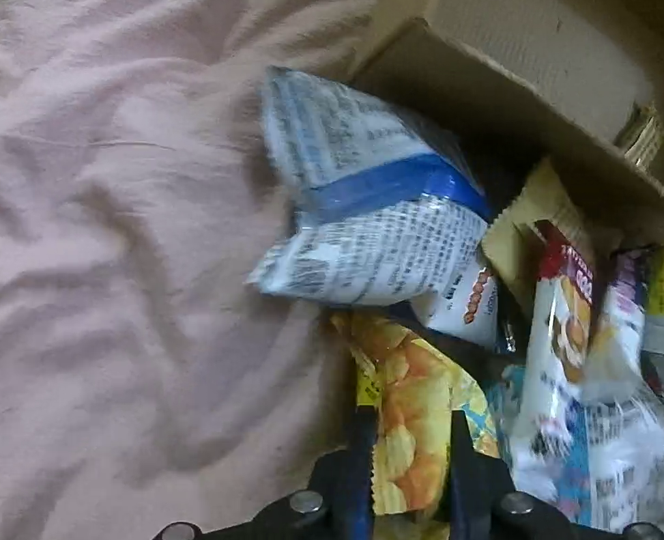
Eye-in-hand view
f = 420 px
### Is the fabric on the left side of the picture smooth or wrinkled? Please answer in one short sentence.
The fabric is wrinkled.

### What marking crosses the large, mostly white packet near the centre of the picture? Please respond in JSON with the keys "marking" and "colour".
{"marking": "band", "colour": "blue"}

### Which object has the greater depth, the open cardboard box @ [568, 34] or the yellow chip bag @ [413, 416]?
open cardboard box

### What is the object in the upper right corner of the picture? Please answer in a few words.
A cardboard box

